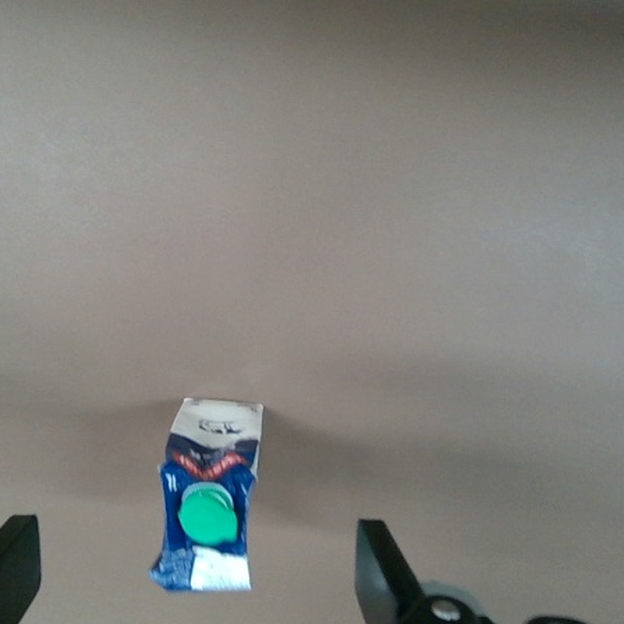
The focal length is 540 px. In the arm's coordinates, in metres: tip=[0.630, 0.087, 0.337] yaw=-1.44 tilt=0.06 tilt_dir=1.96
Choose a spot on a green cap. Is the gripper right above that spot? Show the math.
Green cap: at (209, 521)
Where the gripper would land: (244, 352)
Offset right in the picture ≈ -0.017 m
Offset up in the picture ≈ -0.084 m
Picture right, in the arm's axes = (cos(yaw), sin(yaw)) = (cos(-1.44), sin(-1.44)) = (0.130, -0.991)
Picture up, in the arm's axes = (-sin(yaw), cos(yaw)) = (0.991, 0.130)
Move = offset right × picture right + offset up × picture up = -0.017 × (0.130, -0.991) + (-0.084) × (0.991, 0.130) = (-0.085, 0.006) m
Target = tip + move = (0.630, 0.087) + (-0.085, 0.006) = (0.545, 0.093) m
Length of the move = √((-0.085)² + 0.006²) = 0.085 m
Lined up (within 0.02 m)? 0.085 ≥ 0.02, so no
